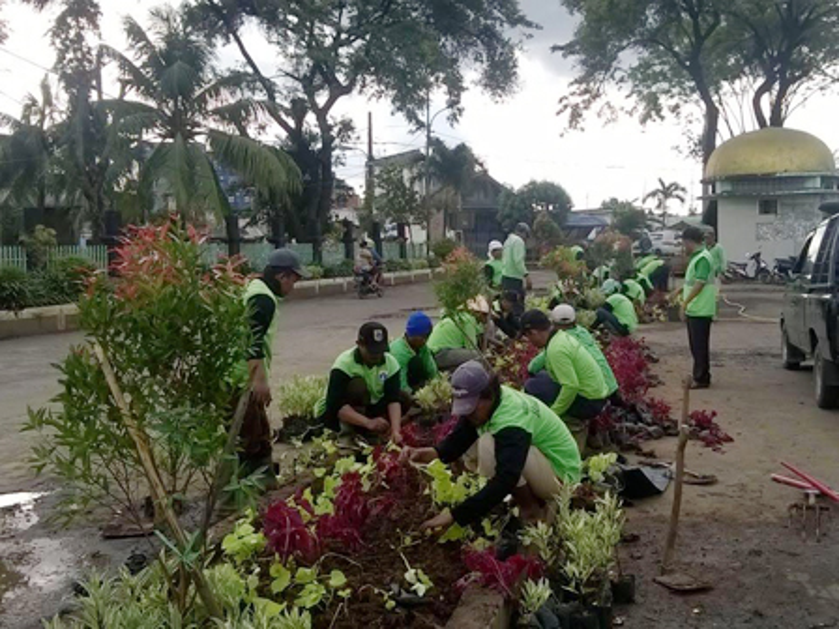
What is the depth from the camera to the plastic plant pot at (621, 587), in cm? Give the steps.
Edges: (623, 574), (623, 604)
Physical span parallel to the image plane ≈ 15.1 cm
Apparent span = 604 − 574 = 30 px
Focal length ≈ 860 px
Depth = focal length × physical span / apparent span = 860 × 15.1 / 30 = 432.9 cm
